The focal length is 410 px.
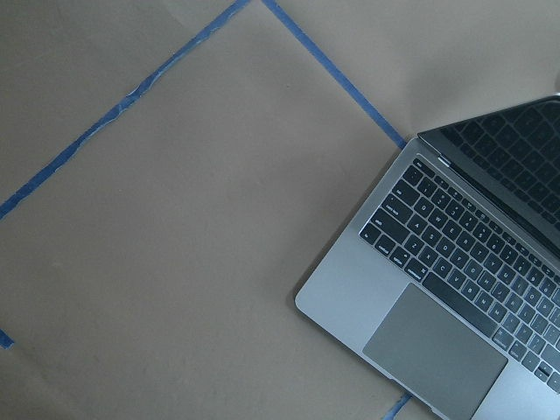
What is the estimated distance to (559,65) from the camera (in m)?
0.46

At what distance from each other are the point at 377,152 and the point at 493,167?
10.8cm

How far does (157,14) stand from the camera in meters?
0.39

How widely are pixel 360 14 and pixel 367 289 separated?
0.931 ft

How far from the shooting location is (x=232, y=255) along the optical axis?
15.37 inches

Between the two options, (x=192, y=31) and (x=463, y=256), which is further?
(x=463, y=256)

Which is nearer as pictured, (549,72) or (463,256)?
(463,256)

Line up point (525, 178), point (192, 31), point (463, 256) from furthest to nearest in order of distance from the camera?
point (463, 256) > point (192, 31) > point (525, 178)

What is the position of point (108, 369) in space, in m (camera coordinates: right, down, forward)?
(-0.155, 0.143, 0.368)

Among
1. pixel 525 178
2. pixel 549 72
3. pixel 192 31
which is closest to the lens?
pixel 525 178

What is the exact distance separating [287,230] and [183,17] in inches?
9.08

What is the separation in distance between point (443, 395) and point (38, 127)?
46.9 centimetres

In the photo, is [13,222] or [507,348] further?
[507,348]

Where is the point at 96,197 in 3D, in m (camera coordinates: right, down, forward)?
(-0.169, -0.014, 0.375)

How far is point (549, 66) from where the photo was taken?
455mm

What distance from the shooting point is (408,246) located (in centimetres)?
41.4

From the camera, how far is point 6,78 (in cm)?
36.8

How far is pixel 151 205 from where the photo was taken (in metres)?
0.38

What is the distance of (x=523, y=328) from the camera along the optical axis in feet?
1.41

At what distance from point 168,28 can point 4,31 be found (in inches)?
5.78

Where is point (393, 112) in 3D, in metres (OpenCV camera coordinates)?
(0.117, -0.104, 0.423)

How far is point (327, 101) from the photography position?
0.41m

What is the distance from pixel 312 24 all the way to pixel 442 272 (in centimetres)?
28.6
